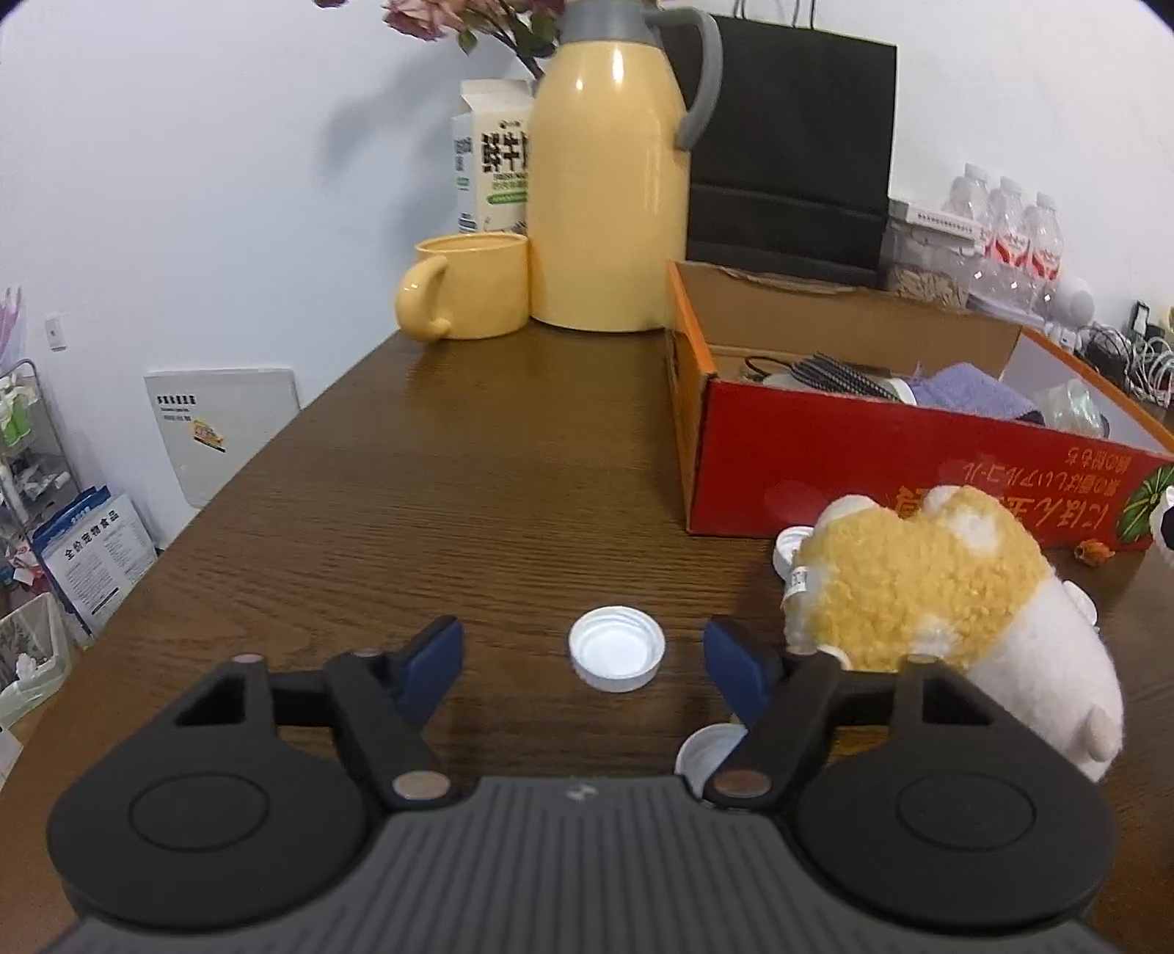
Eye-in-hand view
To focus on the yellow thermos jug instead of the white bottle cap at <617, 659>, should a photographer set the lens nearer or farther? farther
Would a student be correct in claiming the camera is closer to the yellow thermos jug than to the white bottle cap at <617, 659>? no
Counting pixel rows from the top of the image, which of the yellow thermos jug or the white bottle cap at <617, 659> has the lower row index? the yellow thermos jug
